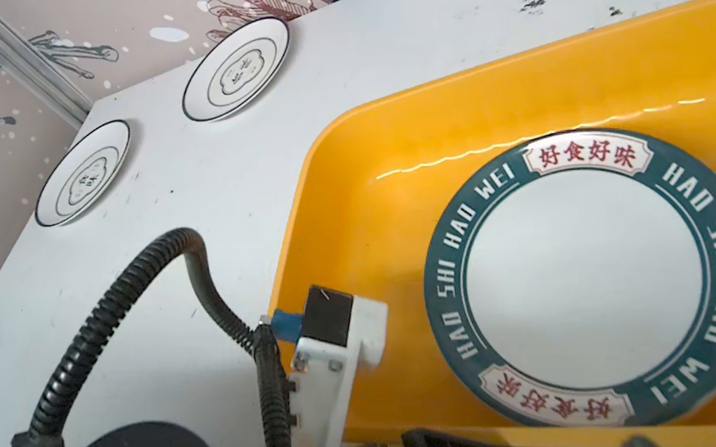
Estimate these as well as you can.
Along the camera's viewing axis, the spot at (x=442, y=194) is 0.458 metres out.
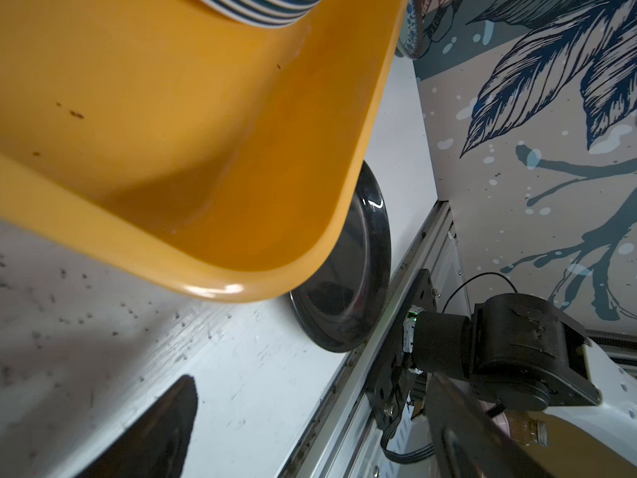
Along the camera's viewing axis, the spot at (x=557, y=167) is 0.428 metres out.
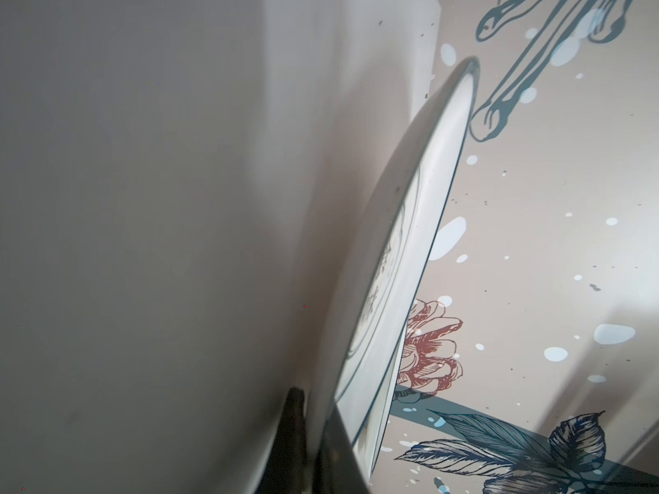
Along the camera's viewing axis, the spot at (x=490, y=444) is 0.499 metres out.
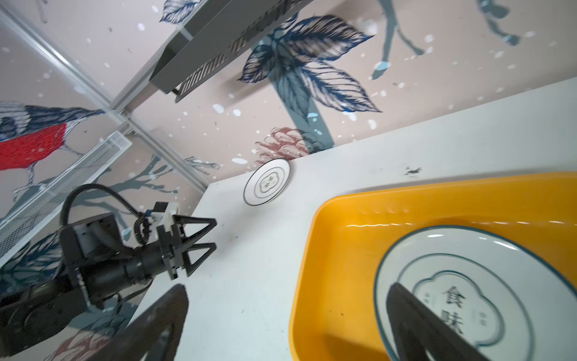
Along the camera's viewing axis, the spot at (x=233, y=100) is 0.598 metres out.
